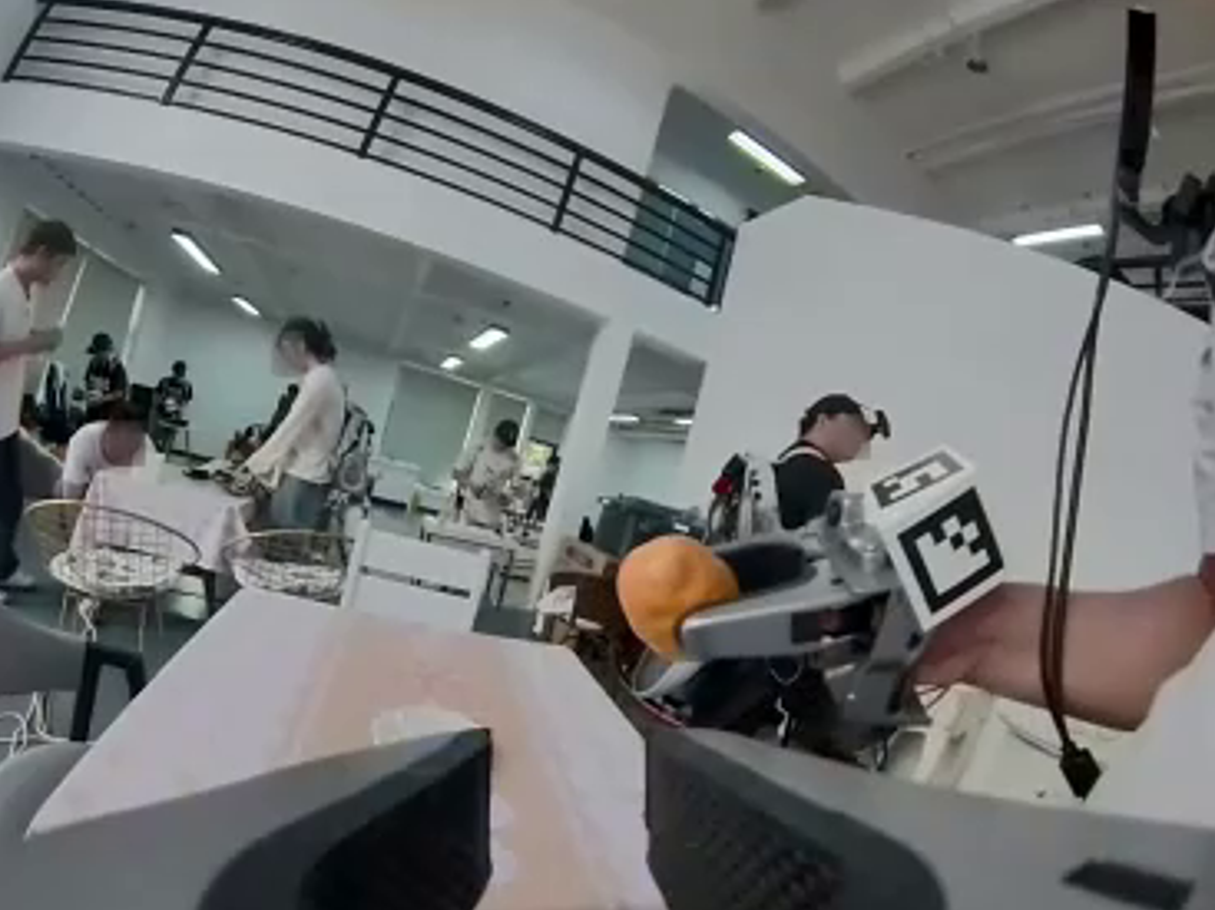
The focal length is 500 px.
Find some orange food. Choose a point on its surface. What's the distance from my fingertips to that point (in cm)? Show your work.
Where the fingertips would meet: pixel (613, 721), depth ≈ 11.0 cm
Orange food: pixel (670, 577), depth ≈ 28.0 cm
Forward = object depth - fingertip depth = 28.0 - 11.0 = 17.0 cm
Right of the fingertips ≈ 4.4 cm
Down from the fingertips ≈ -0.5 cm
Total distance = sqrt(forward^2 + right^2 + down^2) = sqrt(17.0^2 + 4.4^2 + (-0.5)^2) = 17.6 cm
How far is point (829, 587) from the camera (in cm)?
25.9
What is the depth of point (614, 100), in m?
3.60
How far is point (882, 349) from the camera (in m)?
2.63
